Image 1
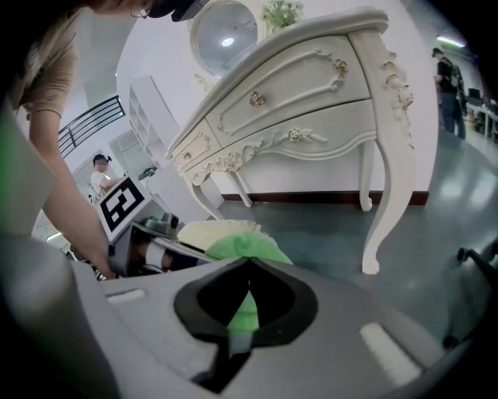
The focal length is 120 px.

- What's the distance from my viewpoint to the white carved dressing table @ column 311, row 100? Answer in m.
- 0.155 meters
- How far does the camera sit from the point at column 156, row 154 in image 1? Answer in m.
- 1.480 meters
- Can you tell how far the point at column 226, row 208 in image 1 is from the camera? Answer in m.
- 1.399 meters
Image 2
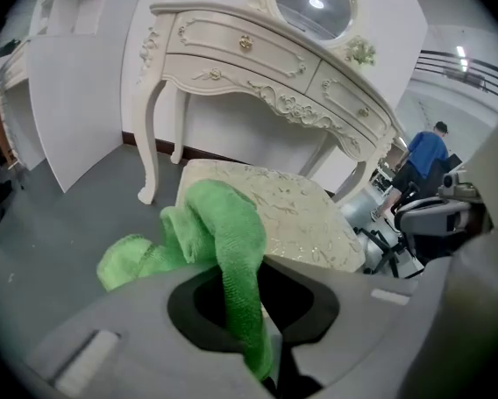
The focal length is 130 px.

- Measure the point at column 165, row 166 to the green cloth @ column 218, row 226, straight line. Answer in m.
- 0.897 meters
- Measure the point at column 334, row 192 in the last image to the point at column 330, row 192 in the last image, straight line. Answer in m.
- 0.062 meters
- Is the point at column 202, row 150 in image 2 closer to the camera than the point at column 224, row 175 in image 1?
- yep
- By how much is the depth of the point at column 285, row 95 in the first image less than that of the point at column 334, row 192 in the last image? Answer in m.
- 1.017 meters
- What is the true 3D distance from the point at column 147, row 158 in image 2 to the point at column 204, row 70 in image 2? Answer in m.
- 0.374 meters
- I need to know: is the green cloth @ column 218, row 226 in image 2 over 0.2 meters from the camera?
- nope
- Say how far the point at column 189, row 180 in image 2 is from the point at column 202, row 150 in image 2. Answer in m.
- 0.782 meters
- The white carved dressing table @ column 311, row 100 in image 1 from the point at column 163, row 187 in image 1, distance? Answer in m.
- 1.341 meters
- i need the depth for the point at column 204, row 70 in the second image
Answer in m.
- 0.233 meters
